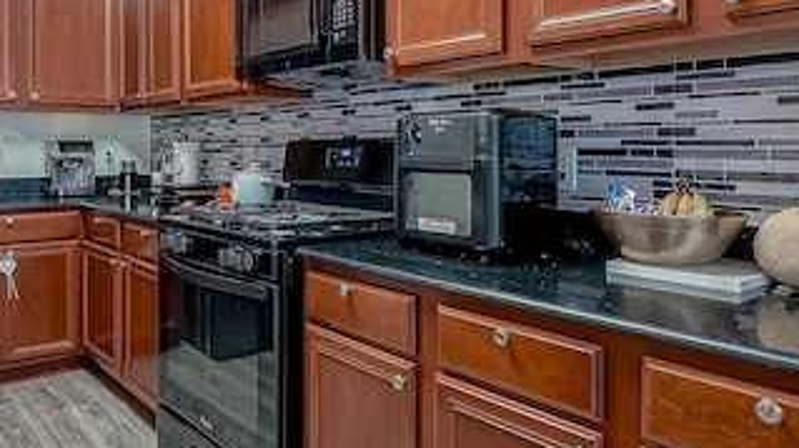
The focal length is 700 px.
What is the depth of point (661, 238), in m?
1.341
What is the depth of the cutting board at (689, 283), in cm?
129.7
